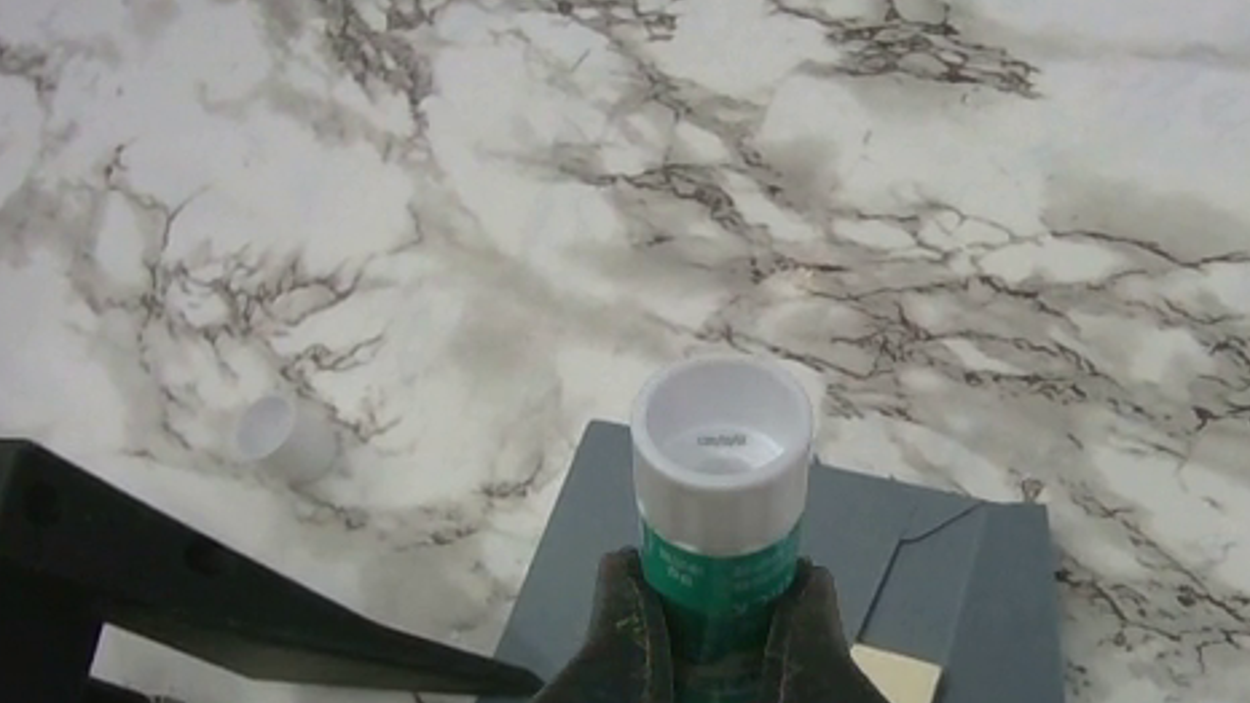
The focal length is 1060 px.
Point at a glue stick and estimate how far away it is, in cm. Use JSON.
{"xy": [722, 427], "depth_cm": 11.1}
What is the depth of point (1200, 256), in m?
0.259
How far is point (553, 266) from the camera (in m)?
0.314
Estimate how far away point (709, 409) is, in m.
0.111
